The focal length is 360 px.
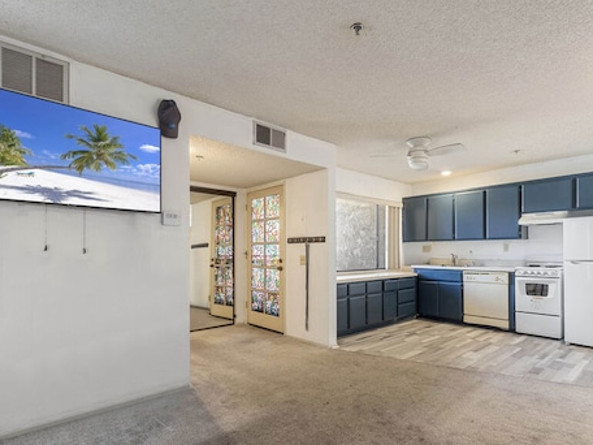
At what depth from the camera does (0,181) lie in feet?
7.66

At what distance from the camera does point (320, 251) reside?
4532 millimetres

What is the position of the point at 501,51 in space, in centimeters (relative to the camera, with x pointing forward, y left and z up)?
(239, -139, 115)

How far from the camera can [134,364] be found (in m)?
2.83

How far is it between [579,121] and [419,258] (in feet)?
12.0

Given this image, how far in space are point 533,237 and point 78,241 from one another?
5843 mm

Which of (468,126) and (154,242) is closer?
(154,242)

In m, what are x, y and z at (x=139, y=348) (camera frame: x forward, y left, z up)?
(2.87, 1.25, -1.01)

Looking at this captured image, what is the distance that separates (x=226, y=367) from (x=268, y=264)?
197 cm

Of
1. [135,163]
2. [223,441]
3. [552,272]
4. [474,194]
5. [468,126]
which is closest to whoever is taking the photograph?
[223,441]

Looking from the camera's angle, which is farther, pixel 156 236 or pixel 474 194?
pixel 474 194

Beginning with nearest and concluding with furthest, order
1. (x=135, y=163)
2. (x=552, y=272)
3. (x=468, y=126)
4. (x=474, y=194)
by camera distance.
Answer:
1. (x=135, y=163)
2. (x=468, y=126)
3. (x=552, y=272)
4. (x=474, y=194)

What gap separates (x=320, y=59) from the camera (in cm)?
257

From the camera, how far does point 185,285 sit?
10.4 feet

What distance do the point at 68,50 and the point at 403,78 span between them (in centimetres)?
240

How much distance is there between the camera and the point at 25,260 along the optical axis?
2.45 m

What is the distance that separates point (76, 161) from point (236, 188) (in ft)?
10.8

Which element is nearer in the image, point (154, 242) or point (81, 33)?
point (81, 33)

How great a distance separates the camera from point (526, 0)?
1923 millimetres

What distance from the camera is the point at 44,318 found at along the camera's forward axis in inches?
98.0

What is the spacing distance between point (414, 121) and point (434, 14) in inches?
66.6

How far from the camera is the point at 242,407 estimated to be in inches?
104

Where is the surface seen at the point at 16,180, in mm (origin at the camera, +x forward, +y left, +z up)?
(2382, 1763, 258)
